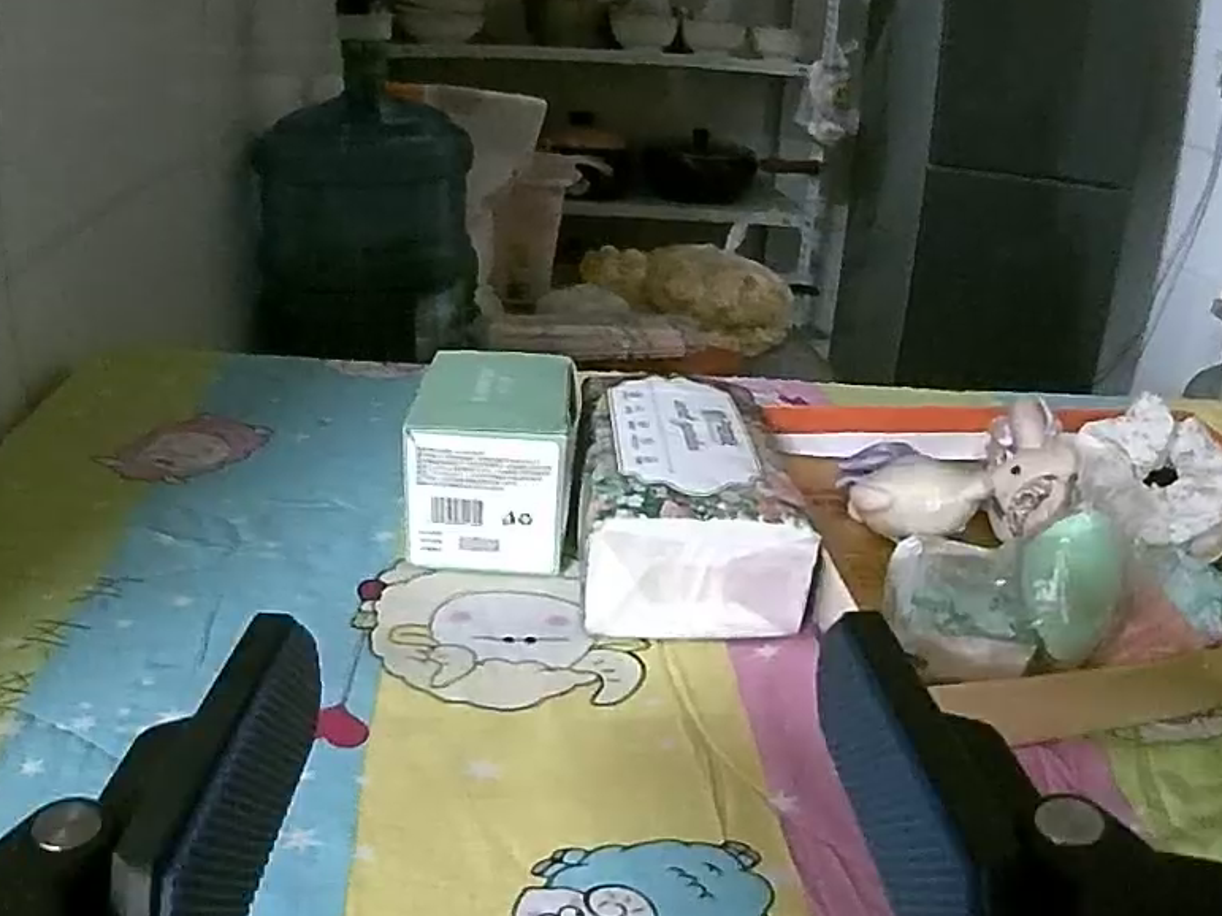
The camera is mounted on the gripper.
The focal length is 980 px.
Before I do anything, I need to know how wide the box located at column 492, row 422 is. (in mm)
around 66 mm
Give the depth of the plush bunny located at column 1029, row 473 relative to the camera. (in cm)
around 40.2 cm
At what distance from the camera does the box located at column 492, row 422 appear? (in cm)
around 38.5 cm
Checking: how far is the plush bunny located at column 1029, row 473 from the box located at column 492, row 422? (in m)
around 0.238 m
